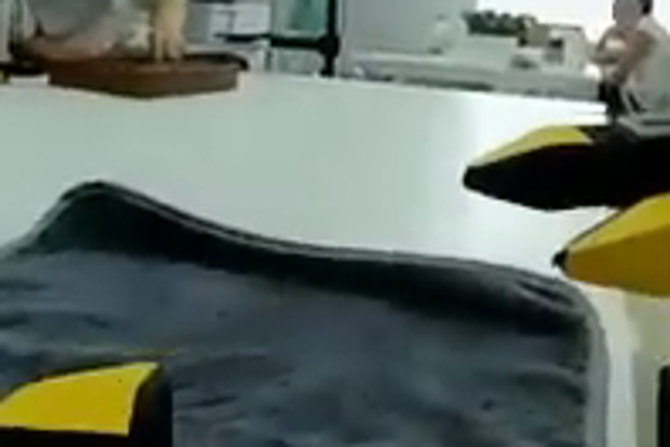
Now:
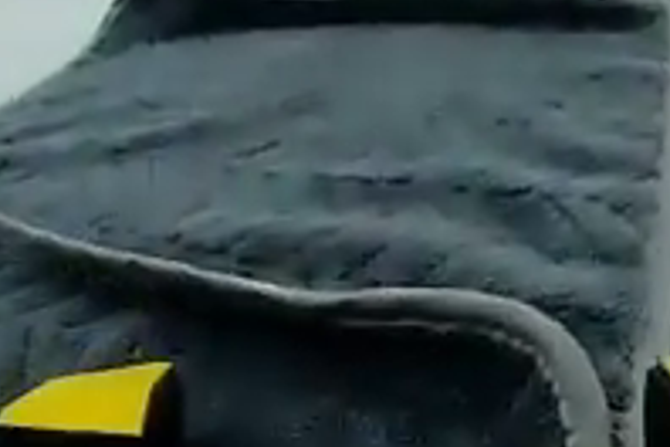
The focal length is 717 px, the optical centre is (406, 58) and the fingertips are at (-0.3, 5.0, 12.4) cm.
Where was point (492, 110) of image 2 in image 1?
[431, 402]
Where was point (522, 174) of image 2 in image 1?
out of view
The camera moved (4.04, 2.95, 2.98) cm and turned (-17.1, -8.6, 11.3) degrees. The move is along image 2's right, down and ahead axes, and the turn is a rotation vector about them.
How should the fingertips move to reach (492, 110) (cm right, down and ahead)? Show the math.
Same point in image 1: (431, 402)
Lens distortion: too large to triangulate
Depth by eye ≈ 26.6 cm
Right of the camera = (x − centre x) × depth ÷ focal length = (492 − 406) × 26.6 ÷ 717 = 3.2 cm
Down from the camera = (y − centre y) × depth ÷ focal length = (110 − 58) × 26.6 ÷ 717 = 1.9 cm
Offset = (right, down, depth) − fingertips = (3.2, 1.9, 26.6) − (-0.3, 5.0, 12.4) = (3.5, -3.1, 14.2) cm
Between the fingers? no
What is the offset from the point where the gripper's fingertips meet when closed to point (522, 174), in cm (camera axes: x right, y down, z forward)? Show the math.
Same point in image 1: out of view, so can't triangulate
Depth by eye ≈ 21.8 cm
Right of the camera = (x − centre x) × depth ÷ focal length = (522 − 406) × 21.8 ÷ 717 = 3.5 cm
Down from the camera = (y − centre y) × depth ÷ focal length = (174 − 58) × 21.8 ÷ 717 = 3.5 cm
Offset = (right, down, depth) − fingertips = (3.5, 3.5, 21.8) − (-0.3, 5.0, 12.4) = (3.8, -1.5, 9.4) cm
Between the fingers? no
